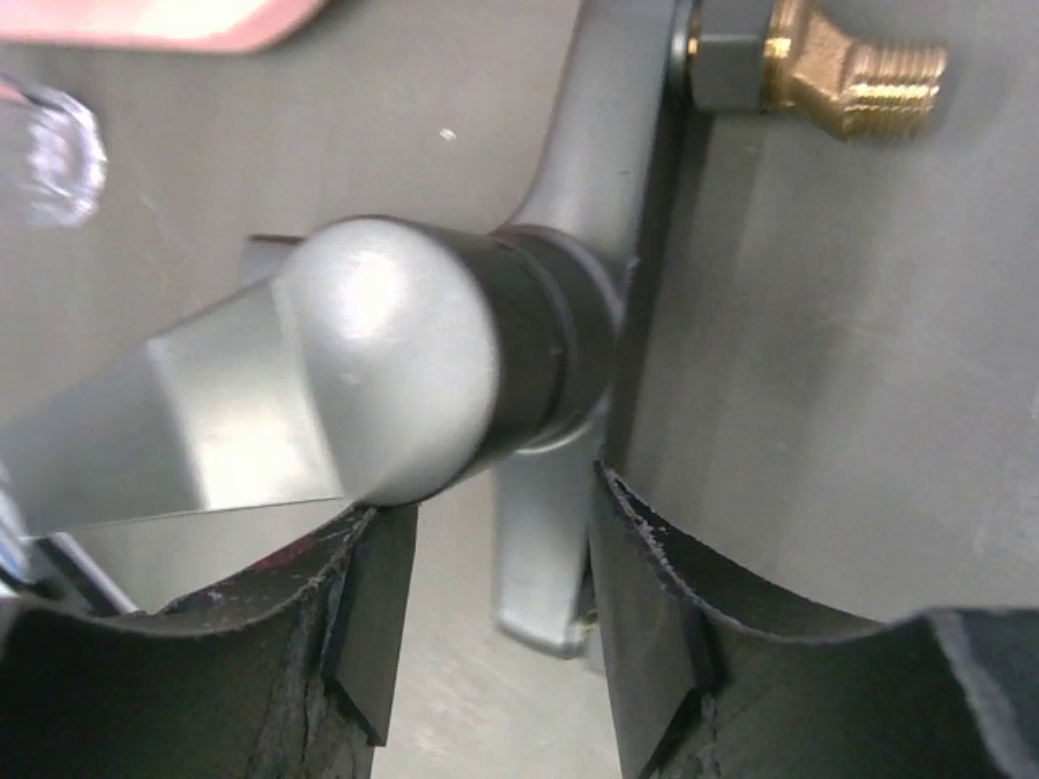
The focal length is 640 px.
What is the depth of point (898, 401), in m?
0.146
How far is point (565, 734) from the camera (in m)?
0.207
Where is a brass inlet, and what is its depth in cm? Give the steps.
Position in the image: (856, 88)
Edges: (765, 47), (932, 107)
Apparent size = √((932 − 765)² + (107 − 47)²) = 177 px
True size ≈ 3.4 cm
Distance from the camera = focal length × true size / apparent size = 640 × 3.4 / 177 = 12.3 cm
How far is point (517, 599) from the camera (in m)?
0.171
